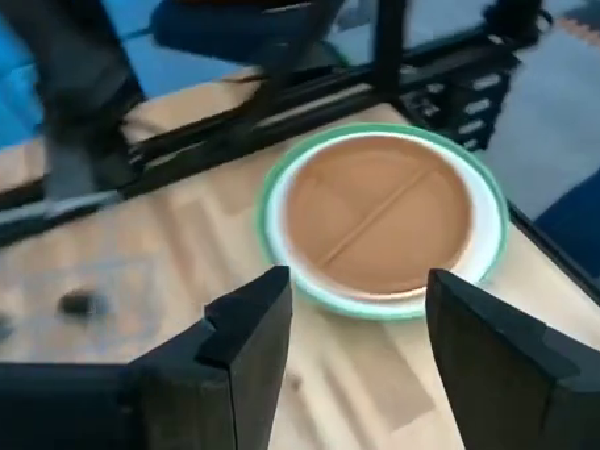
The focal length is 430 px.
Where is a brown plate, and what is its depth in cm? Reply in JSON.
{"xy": [378, 198], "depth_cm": 44.7}
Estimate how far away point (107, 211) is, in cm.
50.4
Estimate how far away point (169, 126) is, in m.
0.593
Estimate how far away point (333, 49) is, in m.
0.648
